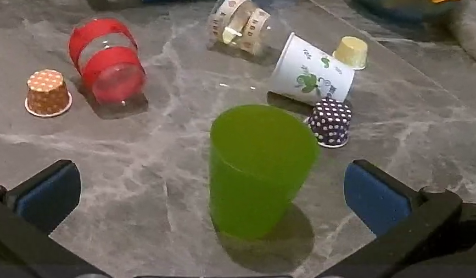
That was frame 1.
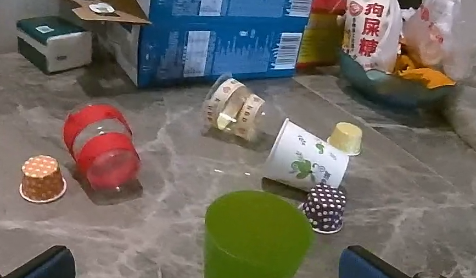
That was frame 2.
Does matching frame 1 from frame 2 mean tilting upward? no
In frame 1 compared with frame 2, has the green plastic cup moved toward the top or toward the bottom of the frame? toward the top
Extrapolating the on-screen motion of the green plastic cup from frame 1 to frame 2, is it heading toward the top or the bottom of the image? the bottom
